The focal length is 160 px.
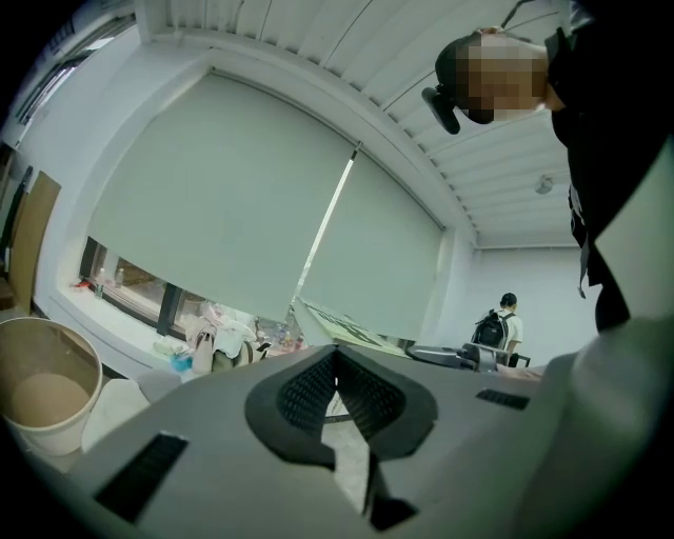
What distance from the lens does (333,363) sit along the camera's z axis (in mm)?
97

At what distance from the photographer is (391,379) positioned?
0.064 m

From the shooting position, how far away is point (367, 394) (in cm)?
7.3
